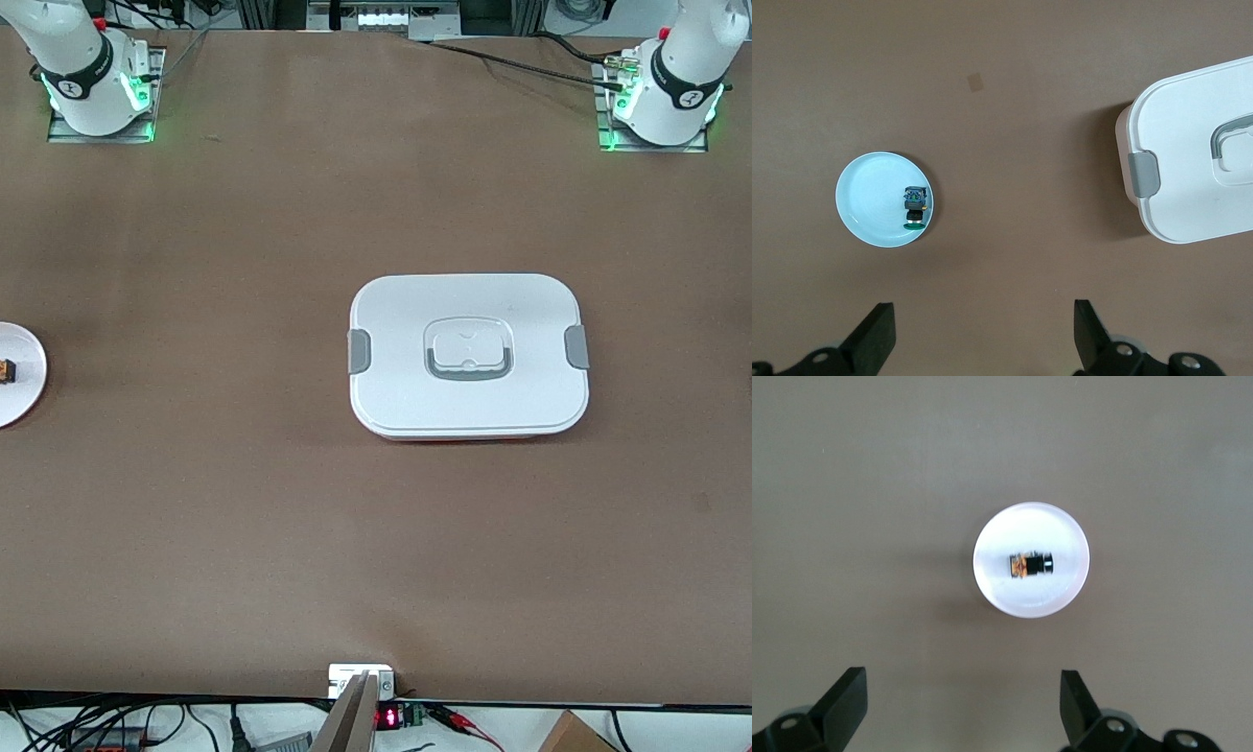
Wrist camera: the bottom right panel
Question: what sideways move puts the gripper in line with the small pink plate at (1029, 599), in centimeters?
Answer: With respect to the gripper tips, the lateral displacement of the small pink plate at (1029, 599) is 8.3cm right.

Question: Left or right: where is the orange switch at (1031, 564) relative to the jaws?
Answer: Aligning the TCP with the orange switch at (1031, 564) requires a shift to the right.

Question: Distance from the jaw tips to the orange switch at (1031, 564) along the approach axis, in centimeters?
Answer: For the fingertips to be even with the orange switch at (1031, 564), the arm must advance 35.3cm.

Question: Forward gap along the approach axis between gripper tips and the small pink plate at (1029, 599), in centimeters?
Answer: The axial distance from the jaws to the small pink plate at (1029, 599) is 38.4cm.

